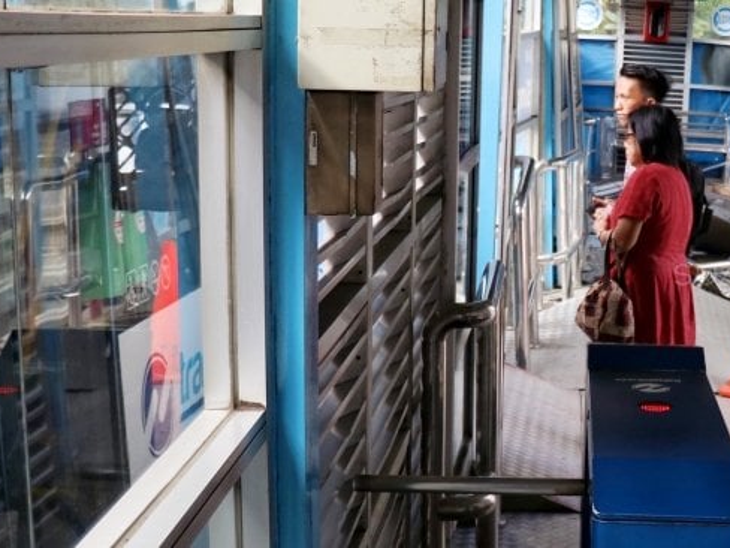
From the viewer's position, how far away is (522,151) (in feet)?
28.6

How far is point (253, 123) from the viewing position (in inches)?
64.8

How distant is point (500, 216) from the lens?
16.6 ft

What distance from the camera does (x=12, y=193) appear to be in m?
1.20

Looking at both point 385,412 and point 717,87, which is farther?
point 717,87

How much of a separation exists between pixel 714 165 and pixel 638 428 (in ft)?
40.8

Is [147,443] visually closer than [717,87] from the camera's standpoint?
Yes

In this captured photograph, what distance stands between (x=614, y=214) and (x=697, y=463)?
257 cm

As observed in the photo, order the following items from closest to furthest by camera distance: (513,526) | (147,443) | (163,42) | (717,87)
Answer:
(163,42)
(147,443)
(513,526)
(717,87)

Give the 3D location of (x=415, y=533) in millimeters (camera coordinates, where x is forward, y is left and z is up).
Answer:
(3607, -146, -753)

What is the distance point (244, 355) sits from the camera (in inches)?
67.7

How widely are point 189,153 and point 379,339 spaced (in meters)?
1.13

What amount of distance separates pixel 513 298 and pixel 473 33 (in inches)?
68.2

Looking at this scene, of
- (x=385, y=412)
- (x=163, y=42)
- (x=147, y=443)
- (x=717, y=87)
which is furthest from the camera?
(x=717, y=87)

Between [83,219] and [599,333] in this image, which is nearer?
[83,219]

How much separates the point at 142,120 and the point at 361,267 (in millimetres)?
933

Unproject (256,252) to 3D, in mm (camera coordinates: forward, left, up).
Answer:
(1687, 147, 29)

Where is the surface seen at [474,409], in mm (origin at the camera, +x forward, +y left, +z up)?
(3531, -313, -385)

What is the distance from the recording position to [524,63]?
8.48 metres

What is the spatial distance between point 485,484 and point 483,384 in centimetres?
100

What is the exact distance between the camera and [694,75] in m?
14.1

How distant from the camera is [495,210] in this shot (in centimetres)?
474

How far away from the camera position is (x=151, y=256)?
1.62 m
